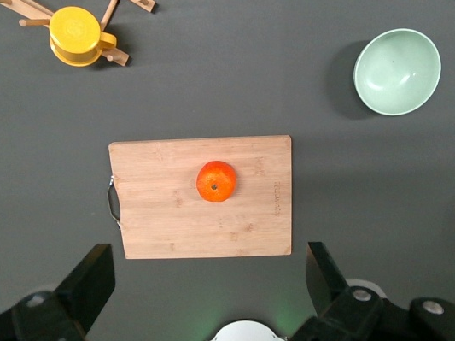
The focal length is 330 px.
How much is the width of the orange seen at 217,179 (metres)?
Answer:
0.067
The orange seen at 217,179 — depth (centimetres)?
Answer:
55.4
